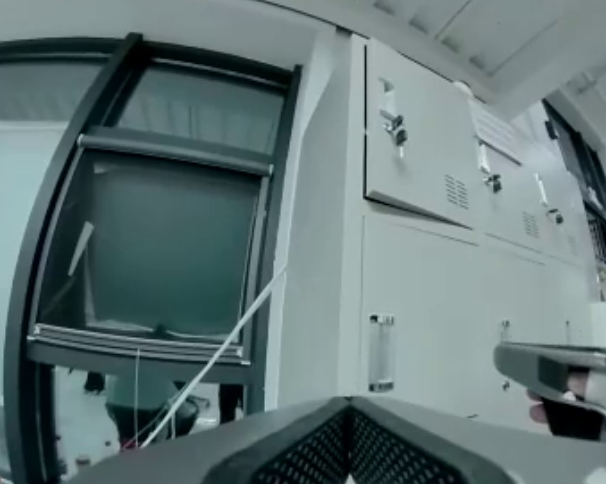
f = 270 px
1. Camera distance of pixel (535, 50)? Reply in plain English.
1.10 m, roughly.
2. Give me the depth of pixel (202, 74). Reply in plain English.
Maybe 1.43 m.
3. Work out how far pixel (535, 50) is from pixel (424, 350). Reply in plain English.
Roughly 1.96 m.
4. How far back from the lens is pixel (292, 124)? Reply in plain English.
Depth: 1.29 m.
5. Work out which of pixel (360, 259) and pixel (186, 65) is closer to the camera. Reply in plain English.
Pixel (360, 259) is closest.
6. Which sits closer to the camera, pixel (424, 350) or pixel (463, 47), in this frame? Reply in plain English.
The closer one is pixel (424, 350).
